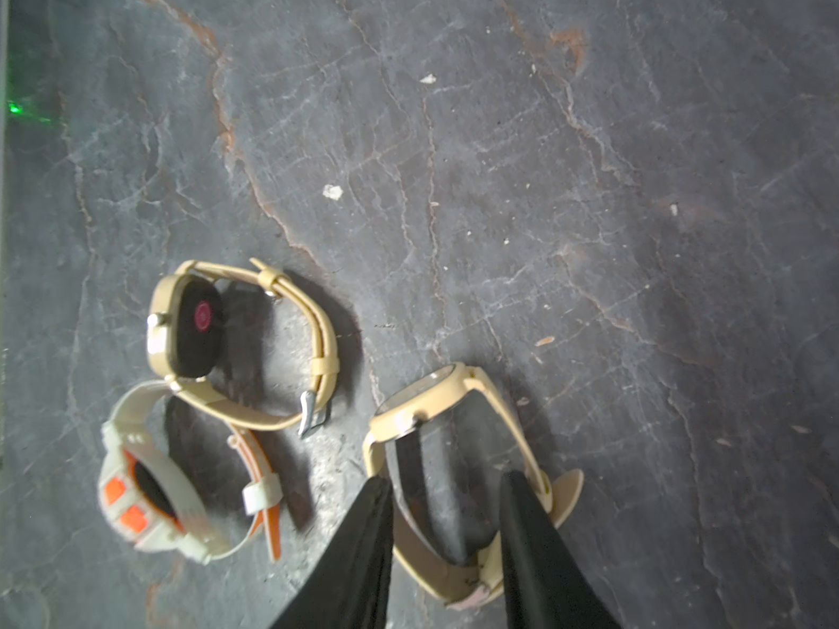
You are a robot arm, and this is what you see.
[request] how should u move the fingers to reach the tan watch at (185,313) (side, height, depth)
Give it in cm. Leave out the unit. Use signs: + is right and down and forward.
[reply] -8.7, -3.1, 4.2
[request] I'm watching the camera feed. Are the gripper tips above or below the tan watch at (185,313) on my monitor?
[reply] below
